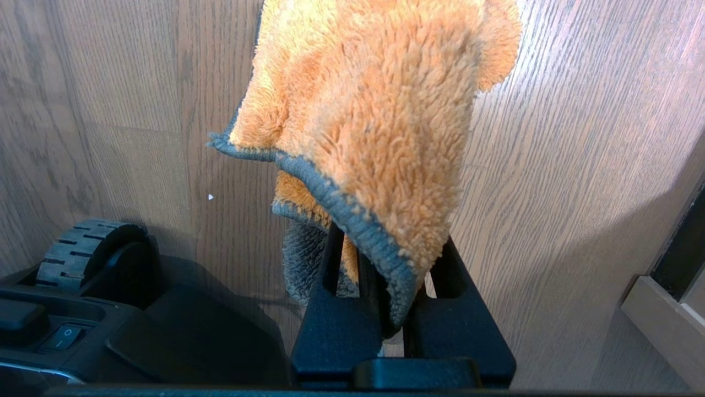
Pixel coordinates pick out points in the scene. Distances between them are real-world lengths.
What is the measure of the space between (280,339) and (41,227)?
39.1 centimetres

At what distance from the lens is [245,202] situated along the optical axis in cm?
47.4

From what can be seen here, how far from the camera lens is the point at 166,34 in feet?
1.298

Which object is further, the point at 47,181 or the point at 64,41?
the point at 47,181

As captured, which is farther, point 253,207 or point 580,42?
point 253,207

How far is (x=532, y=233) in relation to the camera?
0.460 meters

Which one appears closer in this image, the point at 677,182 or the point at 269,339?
the point at 677,182

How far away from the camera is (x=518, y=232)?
461 mm

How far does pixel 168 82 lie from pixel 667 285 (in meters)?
0.663

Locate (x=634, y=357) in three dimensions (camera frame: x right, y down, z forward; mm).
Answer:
(430, 248, 529)

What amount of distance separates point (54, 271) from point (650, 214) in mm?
704

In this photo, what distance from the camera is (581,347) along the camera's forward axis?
528 mm

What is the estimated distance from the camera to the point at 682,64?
1.196 ft

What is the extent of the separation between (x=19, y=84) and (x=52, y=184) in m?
0.132

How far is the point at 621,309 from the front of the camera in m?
0.496

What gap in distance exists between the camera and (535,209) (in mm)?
446

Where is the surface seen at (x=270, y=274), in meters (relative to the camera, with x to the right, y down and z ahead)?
(-0.120, 0.116, 0.519)
